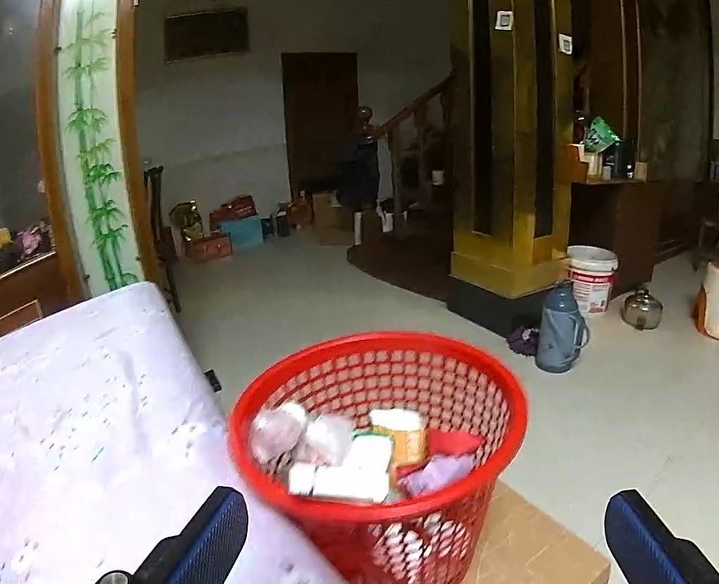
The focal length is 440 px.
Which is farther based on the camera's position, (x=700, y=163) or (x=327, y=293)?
(x=700, y=163)

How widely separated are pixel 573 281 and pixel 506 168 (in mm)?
753

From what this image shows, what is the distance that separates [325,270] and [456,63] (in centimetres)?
187.4

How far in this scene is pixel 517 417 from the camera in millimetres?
259

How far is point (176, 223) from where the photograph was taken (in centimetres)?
433.0

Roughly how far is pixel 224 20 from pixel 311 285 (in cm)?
338.9

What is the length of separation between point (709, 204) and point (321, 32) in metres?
4.663

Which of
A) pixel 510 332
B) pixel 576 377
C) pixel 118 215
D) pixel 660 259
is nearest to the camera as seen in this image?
pixel 118 215

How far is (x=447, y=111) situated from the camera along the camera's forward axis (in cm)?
328.6

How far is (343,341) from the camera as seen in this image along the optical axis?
38.7cm

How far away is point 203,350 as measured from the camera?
2.280m

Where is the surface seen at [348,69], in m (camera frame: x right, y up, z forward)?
(-0.229, 2.761, 4.872)

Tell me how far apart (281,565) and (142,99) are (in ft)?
16.010

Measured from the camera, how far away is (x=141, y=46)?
3675mm

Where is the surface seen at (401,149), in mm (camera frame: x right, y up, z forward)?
(309, 1167, 3387)

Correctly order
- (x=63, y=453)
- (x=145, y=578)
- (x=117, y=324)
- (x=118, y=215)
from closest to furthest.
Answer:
(x=145, y=578) → (x=63, y=453) → (x=117, y=324) → (x=118, y=215)

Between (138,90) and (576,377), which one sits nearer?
(576,377)

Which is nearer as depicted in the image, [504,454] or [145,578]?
[145,578]

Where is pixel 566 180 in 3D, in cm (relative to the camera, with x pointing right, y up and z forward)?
(100.2, 59.1, 194.6)

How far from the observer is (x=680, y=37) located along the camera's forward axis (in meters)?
2.565

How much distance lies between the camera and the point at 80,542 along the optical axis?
0.718 feet

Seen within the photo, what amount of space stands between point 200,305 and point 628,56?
130.77 inches

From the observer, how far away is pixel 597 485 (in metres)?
1.084
